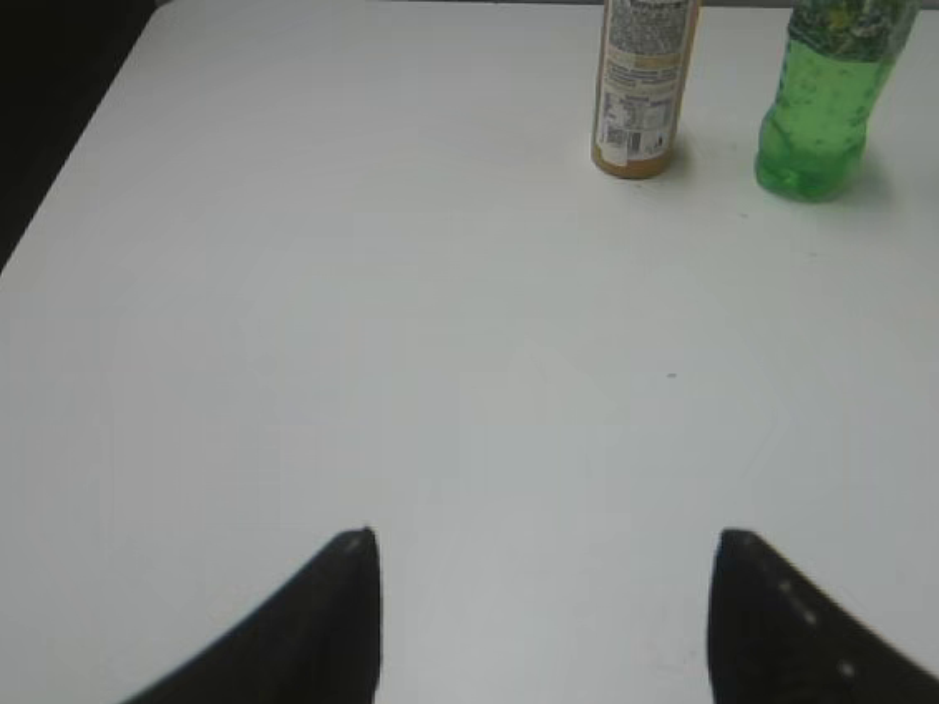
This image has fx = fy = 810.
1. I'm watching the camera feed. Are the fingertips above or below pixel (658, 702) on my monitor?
In the image, the fingertips are above pixel (658, 702).
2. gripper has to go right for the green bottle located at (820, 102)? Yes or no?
Yes
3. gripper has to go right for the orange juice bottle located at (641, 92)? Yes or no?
Yes
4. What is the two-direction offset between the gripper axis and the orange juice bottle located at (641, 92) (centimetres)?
Move 5.9 cm right and 6.0 cm up.
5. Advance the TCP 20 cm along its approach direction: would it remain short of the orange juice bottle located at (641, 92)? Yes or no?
Yes
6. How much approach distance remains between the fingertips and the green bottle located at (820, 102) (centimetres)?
About 37.5 cm, forward only.
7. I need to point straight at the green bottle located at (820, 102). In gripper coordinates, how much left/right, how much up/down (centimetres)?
The gripper should go 15.6 cm right and 5.5 cm up.
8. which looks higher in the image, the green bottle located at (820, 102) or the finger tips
The green bottle located at (820, 102) is higher in the image.
